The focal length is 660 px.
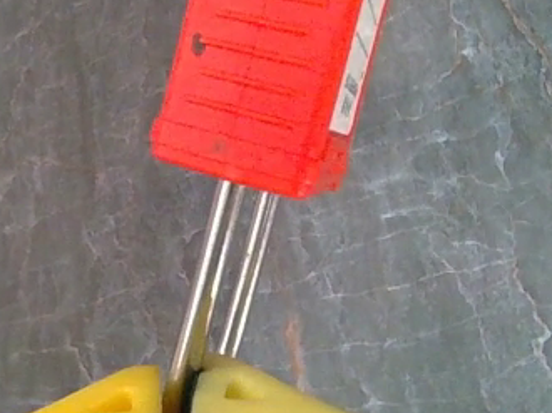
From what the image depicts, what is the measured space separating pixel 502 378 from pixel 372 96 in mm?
112

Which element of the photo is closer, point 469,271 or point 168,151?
point 168,151

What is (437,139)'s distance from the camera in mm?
259

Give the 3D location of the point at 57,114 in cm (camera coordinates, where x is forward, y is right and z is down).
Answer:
(30.2, -10.4, -4.4)

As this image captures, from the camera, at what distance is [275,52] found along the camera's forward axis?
0.074 metres

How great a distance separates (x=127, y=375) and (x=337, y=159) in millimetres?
40

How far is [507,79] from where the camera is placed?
0.257 m

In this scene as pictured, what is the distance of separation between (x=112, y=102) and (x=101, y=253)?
0.070 m

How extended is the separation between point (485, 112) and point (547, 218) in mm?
44

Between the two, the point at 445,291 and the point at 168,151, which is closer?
the point at 168,151

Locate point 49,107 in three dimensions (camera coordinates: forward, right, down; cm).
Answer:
(30.4, -10.9, -4.7)

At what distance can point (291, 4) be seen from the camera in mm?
74

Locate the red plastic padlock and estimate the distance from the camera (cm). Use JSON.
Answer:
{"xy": [286, 76], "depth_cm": 7.5}

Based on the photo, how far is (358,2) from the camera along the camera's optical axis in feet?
0.245

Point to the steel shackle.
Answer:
(223, 246)

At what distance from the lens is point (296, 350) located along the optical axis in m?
0.257

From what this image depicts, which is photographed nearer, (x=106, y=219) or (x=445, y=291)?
(x=445, y=291)

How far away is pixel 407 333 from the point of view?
24.9 centimetres

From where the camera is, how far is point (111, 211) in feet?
0.937
